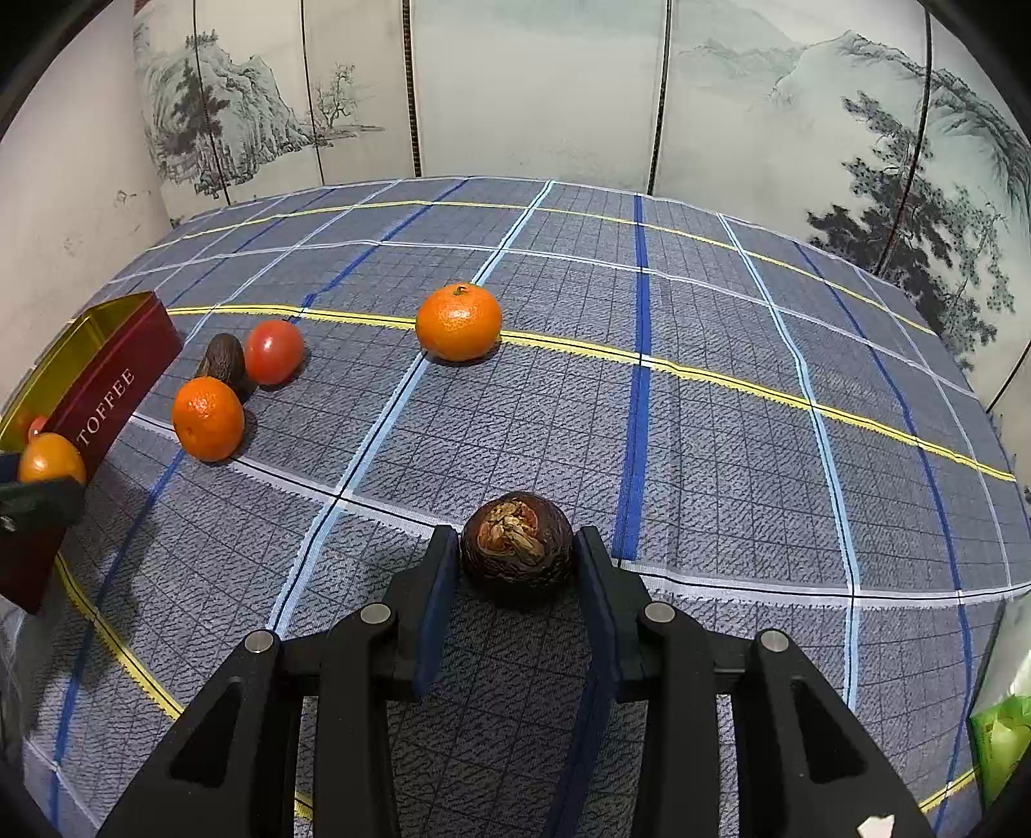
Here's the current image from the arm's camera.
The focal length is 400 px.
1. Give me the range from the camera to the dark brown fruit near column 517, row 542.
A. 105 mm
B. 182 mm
A.
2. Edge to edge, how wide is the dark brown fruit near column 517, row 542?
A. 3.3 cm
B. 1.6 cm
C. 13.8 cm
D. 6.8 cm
A.
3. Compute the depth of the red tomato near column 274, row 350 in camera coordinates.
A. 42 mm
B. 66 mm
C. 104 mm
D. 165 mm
D.
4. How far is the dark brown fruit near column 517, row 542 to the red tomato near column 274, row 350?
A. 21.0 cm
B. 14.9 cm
B.
